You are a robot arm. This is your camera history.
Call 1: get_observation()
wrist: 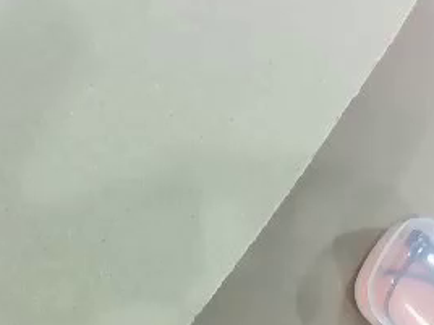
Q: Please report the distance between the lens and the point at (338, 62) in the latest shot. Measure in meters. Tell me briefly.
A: Estimated at 0.238m.
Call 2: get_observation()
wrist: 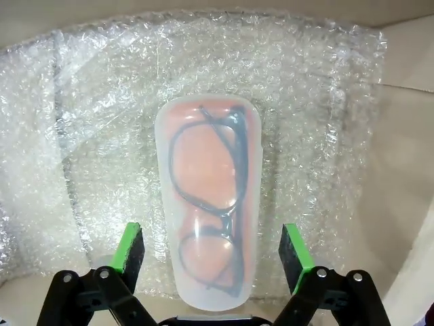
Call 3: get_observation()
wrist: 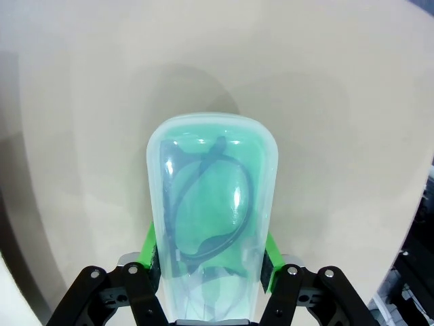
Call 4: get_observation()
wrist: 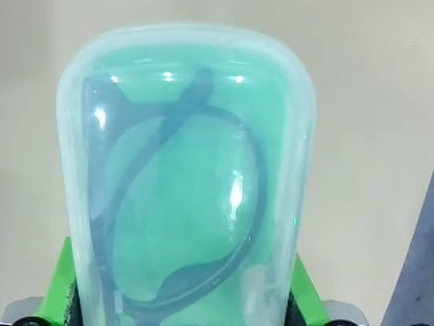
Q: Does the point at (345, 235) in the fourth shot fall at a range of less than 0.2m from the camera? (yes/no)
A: no
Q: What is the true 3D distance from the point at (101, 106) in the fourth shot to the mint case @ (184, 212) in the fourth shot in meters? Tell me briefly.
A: roughly 0.030m
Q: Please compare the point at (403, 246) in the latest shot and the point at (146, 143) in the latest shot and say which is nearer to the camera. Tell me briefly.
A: Closer: the point at (146, 143) in the latest shot
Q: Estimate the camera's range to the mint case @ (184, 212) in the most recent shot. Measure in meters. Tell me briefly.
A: It's 0.110m away.
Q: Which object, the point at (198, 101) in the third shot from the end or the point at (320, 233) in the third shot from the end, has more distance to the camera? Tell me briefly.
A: The point at (320, 233) in the third shot from the end is more distant.
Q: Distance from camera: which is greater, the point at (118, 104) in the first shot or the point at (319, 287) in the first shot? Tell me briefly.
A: The point at (319, 287) in the first shot, it's more distant.
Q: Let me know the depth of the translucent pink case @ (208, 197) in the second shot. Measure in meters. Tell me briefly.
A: Estimated at 0.154m.
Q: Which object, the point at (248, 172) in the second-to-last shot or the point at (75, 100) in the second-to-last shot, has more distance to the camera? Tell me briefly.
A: The point at (75, 100) in the second-to-last shot, it's more distant.
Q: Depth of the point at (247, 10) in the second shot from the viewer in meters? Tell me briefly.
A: The depth is 0.128m.
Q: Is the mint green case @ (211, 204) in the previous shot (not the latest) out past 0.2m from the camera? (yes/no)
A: no
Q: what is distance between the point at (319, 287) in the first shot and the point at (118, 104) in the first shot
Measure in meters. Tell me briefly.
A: It comes to 0.151m.
